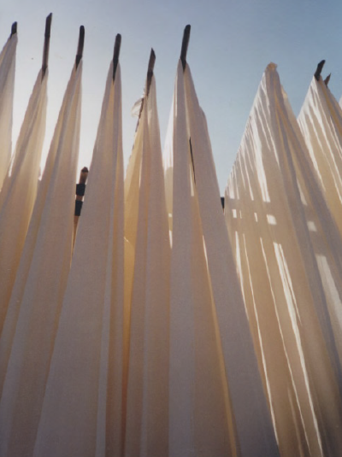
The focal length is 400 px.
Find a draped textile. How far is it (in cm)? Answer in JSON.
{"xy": [148, 298], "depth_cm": 234.4}
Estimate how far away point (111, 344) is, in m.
2.221
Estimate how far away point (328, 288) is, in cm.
246.2
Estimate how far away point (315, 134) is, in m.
3.490
